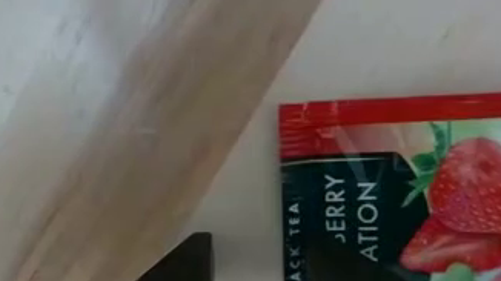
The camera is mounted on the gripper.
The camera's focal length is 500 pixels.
The horizontal offset in the image from the tool tip to the red strawberry sachet at <494, 192> is 39 millimeters right.
